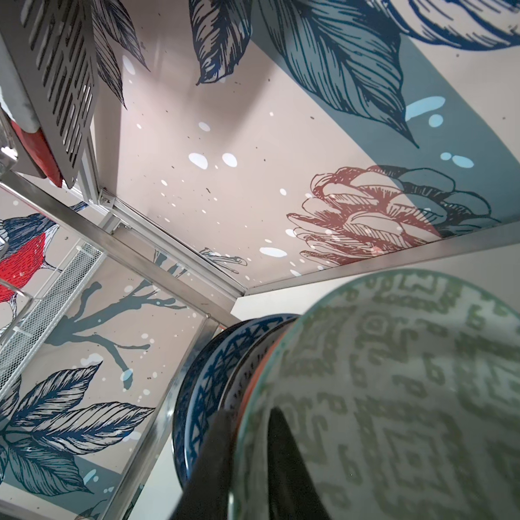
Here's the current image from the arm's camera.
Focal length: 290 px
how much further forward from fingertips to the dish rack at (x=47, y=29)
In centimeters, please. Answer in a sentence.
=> The forward offset of the dish rack at (x=47, y=29) from the gripper's fingertips along the gripper's axis is 15.5 cm.
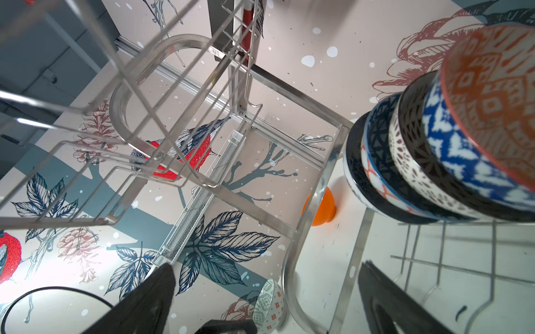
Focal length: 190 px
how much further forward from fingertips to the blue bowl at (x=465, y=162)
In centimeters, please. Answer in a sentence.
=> The forward offset of the blue bowl at (x=465, y=162) from the gripper's fingertips along the gripper's axis is 2.9 cm.
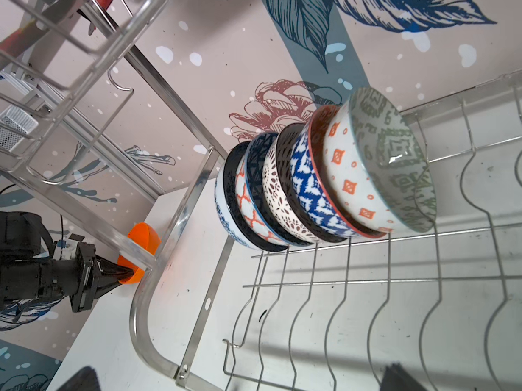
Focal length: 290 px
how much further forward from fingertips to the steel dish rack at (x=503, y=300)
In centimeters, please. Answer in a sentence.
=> The forward offset of the steel dish rack at (x=503, y=300) from the gripper's fingertips along the gripper's axis is 10.1 cm.
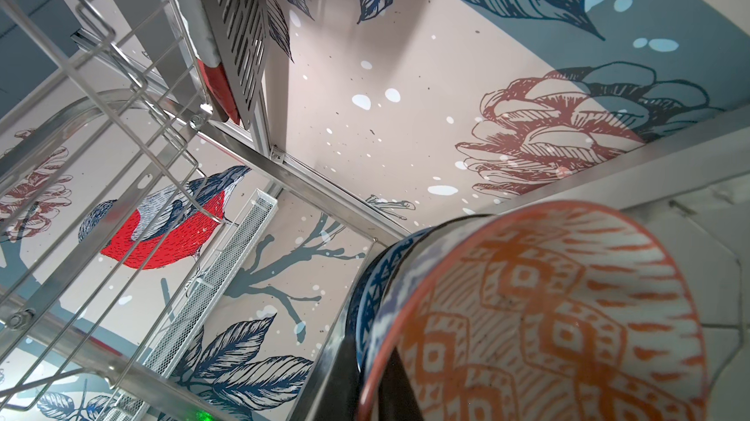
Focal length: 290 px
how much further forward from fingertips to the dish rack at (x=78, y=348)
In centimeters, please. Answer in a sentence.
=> The forward offset of the dish rack at (x=78, y=348) from the gripper's fingertips along the gripper's axis is 5.8 cm.
